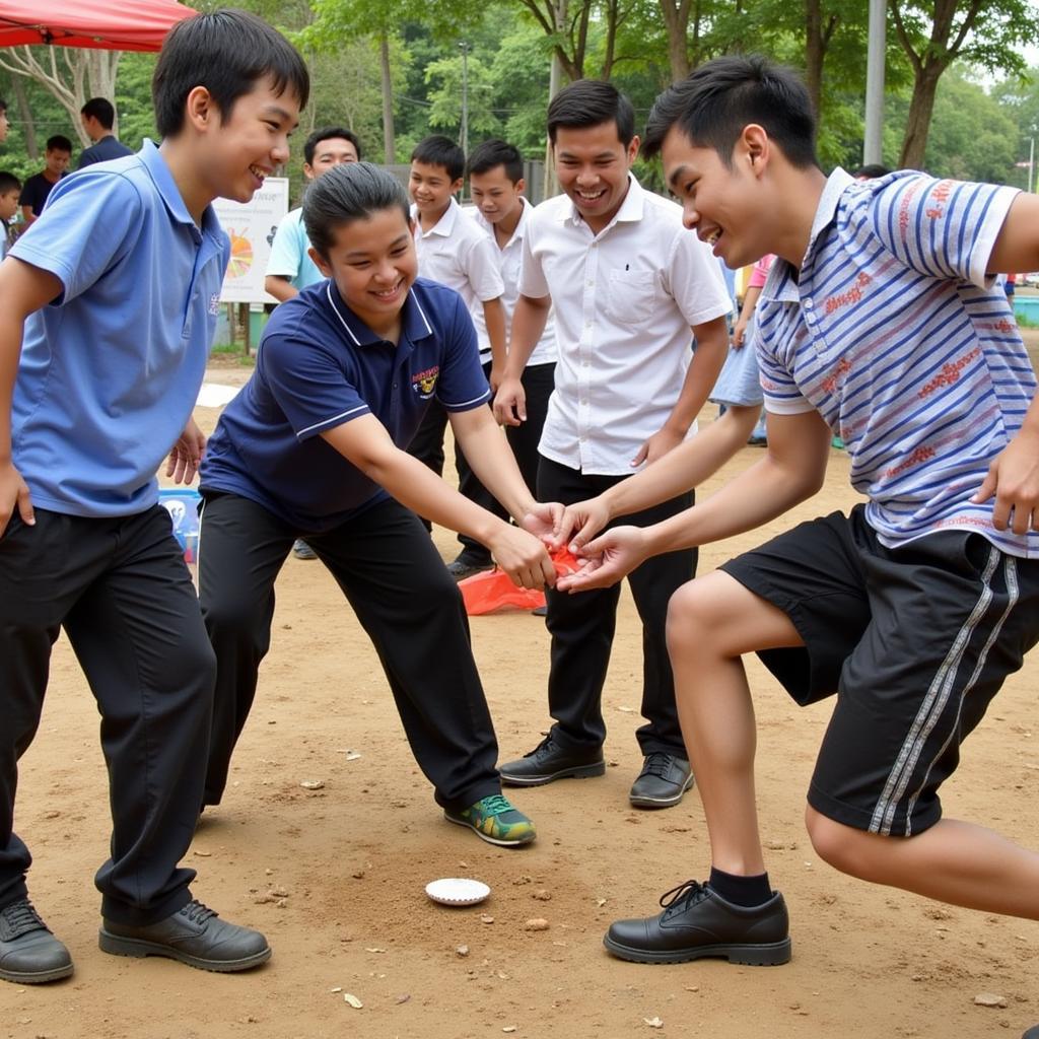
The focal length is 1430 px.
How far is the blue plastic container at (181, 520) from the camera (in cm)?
728.9
